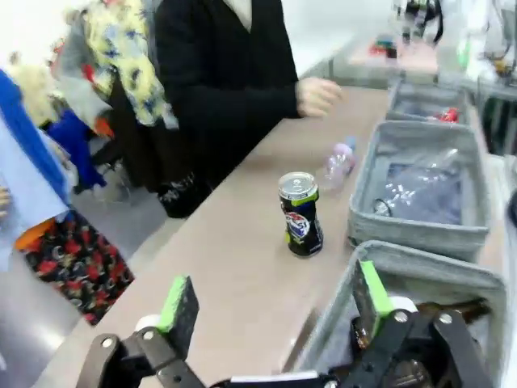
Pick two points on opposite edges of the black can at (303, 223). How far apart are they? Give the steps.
Actual span ≈ 13.5 cm
Edge pixels: (296, 172), (308, 256)
Span in the image = √((308 - 296)² + (256 - 172)²) = 85 px
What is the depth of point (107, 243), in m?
0.903
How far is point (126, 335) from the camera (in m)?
0.397
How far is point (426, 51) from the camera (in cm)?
176.7
